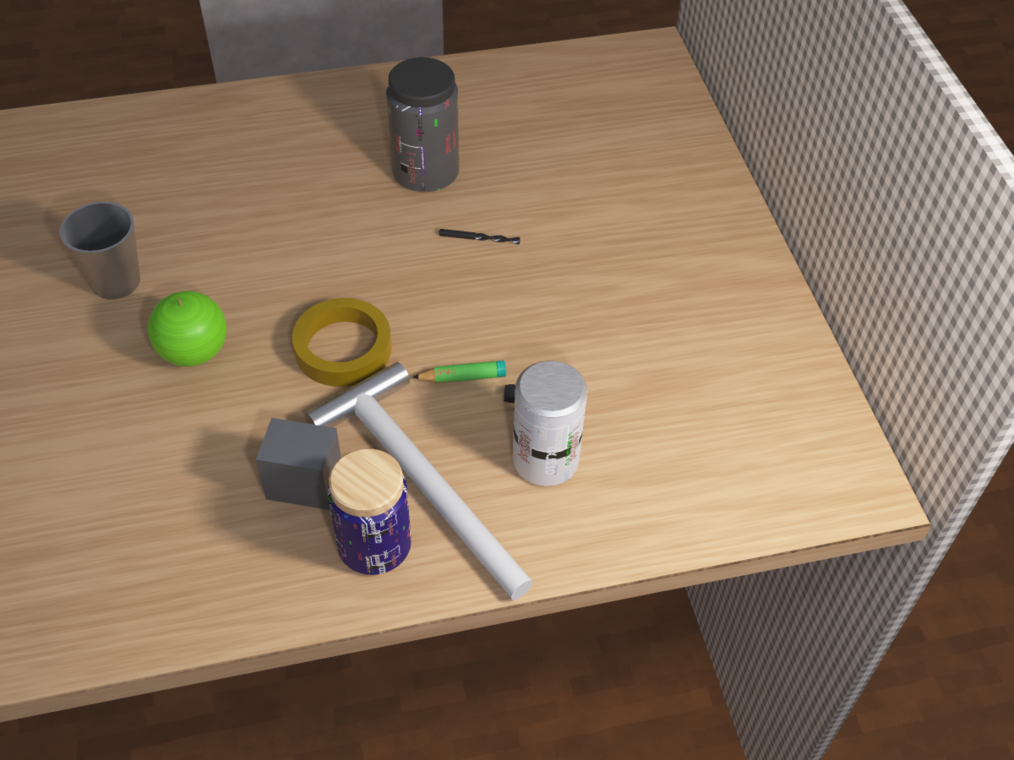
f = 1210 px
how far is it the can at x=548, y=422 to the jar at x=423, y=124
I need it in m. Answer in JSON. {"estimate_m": 0.43}
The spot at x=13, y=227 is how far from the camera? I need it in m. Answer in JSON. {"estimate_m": 1.39}
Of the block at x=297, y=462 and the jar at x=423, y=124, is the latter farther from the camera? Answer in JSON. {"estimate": true}
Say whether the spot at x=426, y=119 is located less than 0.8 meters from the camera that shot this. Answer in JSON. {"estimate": false}
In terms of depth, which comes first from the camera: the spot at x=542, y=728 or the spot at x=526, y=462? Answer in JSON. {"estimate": "spot at x=526, y=462"}
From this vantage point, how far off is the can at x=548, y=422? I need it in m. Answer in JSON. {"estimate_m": 1.10}
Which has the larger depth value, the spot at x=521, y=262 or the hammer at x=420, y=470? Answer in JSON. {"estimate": "spot at x=521, y=262"}
